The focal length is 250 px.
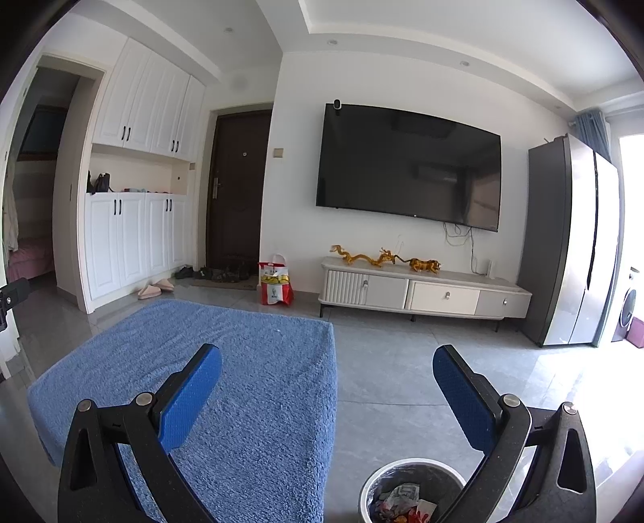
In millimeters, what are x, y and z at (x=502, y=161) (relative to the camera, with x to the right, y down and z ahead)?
(1555, -1007, 1630)

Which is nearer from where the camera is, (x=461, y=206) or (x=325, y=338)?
(x=325, y=338)

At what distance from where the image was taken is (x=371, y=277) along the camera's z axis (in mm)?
1729

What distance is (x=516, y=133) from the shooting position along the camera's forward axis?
152.5cm

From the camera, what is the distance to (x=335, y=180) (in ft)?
6.005

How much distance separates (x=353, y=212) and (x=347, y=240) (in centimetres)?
23.0

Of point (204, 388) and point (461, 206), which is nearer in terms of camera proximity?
point (204, 388)

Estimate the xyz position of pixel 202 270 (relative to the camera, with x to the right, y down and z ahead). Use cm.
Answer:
(-137.8, -4.8, 249.6)

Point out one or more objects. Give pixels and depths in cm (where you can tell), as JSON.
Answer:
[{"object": "round trash bin", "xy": [374, 483], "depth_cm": 38.5}, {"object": "tall fridge", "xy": [572, 241]}, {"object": "wall TV", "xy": [407, 169], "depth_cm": 174.5}, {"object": "low TV cabinet", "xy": [423, 294], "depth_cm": 170.8}]

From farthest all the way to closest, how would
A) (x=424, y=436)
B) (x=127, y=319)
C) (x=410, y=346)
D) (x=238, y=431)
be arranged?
(x=410, y=346) > (x=424, y=436) > (x=127, y=319) > (x=238, y=431)

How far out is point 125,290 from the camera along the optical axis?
1.736m

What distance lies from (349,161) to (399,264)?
902mm

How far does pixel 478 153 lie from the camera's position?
161.3 centimetres

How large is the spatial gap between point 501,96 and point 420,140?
112.9cm

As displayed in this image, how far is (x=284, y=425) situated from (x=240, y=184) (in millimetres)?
2806

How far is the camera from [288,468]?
0.244 meters

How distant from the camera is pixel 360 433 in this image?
79.2cm

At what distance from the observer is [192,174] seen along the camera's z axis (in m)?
2.448
